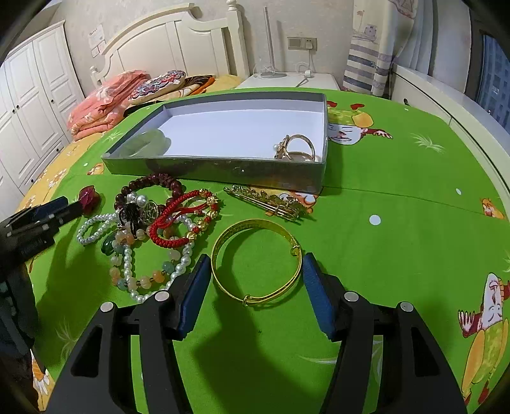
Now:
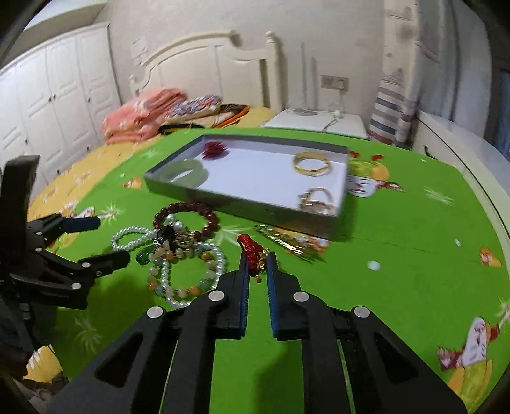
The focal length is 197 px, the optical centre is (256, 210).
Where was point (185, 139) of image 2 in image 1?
[146, 112]
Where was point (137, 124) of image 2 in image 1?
[102, 113]
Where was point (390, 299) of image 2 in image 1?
[399, 258]
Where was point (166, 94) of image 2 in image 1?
[128, 78]
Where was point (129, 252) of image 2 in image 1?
[96, 242]
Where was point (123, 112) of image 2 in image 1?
[86, 104]
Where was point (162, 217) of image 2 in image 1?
[124, 197]
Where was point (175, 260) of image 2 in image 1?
[137, 244]
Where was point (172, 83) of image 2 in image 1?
[134, 66]
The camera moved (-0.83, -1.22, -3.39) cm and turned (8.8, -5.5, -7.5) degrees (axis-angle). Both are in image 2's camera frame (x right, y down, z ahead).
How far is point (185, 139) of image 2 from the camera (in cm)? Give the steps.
Same point in image 1: (146, 112)
Lens distortion: too large to triangulate
Depth ≈ 47.7 cm
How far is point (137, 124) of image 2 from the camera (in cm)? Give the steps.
Same point in image 1: (102, 113)
Lens distortion: too large to triangulate
Depth ≈ 107.7 cm
